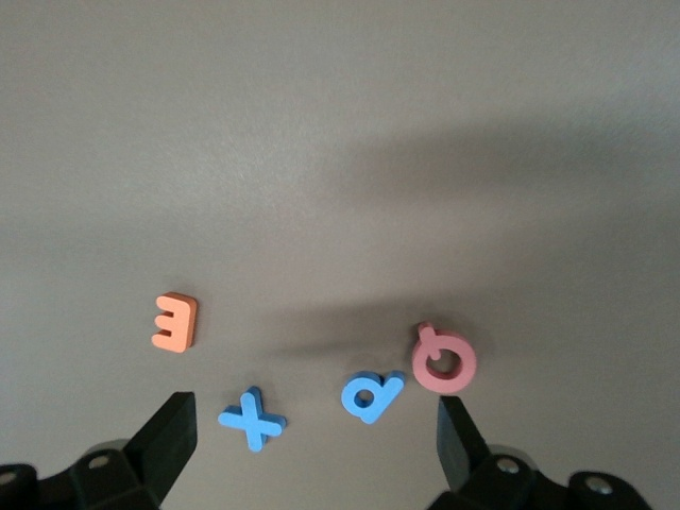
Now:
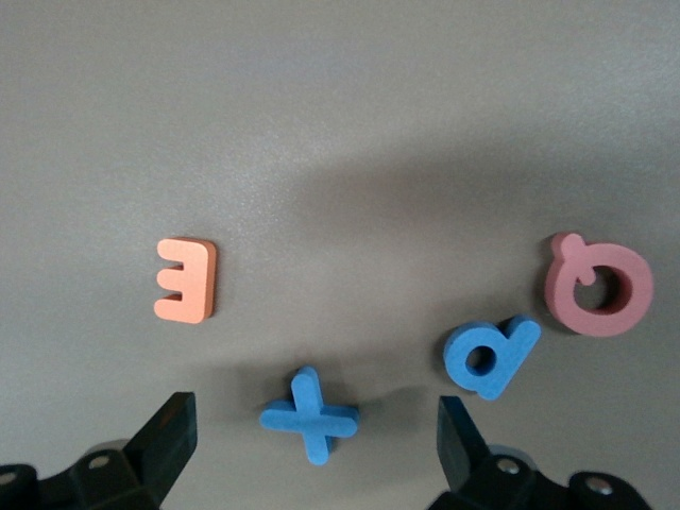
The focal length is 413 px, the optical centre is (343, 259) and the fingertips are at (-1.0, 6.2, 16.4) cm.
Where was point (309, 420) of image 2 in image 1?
[251, 422]
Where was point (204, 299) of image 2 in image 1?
[186, 336]
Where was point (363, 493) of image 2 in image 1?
[283, 474]
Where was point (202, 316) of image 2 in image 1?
[184, 347]
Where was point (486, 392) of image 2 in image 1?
[366, 418]
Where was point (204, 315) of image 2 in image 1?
[185, 347]
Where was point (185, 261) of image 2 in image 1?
[175, 312]
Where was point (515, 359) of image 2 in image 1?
[385, 400]
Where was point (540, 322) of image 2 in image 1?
[403, 379]
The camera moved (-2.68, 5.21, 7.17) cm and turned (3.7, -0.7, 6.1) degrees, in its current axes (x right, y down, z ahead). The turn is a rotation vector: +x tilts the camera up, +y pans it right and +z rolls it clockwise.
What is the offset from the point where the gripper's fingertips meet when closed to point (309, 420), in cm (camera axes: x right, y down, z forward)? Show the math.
Same point in image 1: (251, 422)
Lens distortion: small
Corrected for the turn = (251, 422) rotated by (-3.7, 0.7, -6.1) degrees = (273, 462)
Disparity in y = 462 - 420 = 42 px
Pixels from centre = 462 - 259 = 203 px
Depth = (focal length * move down - pixels from centre * move ahead) / disparity = (413 * 5.21 - 203 * 7.17) / 42 = (2151.73 - 1455.51) / 42 = 696.22 / 42 = 16.6 cm
Right of the camera = (x - centre x) * depth / focal length = (309 - 343) * 16.6 / 413 = -1.4 cm
Down from the camera = (y - centre y) * depth / focal length = (420 - 259) * 16.6 / 413 = 6.5 cm
Offset = (right, down, depth) - fingertips = (-1.4, 6.5, 16.6) - (-1.0, 6.2, 16.4) = (-0.4, 0.3, 0.2) cm
Between the fingers? yes
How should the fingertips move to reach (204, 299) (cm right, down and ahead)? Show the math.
Same point in image 1: (186, 336)
Lens distortion: small
Corrected for the turn = (186, 336) rotated by (-3.7, 0.7, -6.1) degrees = (200, 380)
Disparity in y = 380 - 299 = 81 px
Pixels from centre = 380 - 259 = 121 px
Depth = (focal length * move down - pixels from centre * move ahead) / disparity = (413 * 5.21 - 121 * 7.17) / 81 = (2151.73 - 867.57) / 81 = 1284.16 / 81 = 15.9 cm
Right of the camera = (x - centre x) * depth / focal length = (204 - 343) * 15.9 / 413 = -5.4 cm
Down from the camera = (y - centre y) * depth / focal length = (299 - 259) * 15.9 / 413 = 1.5 cm
Offset = (right, down, depth) - fingertips = (-5.4, 1.5, 15.9) - (-1.0, 6.2, 16.4) = (-4.4, -4.7, -0.5) cm
Between the fingers? no
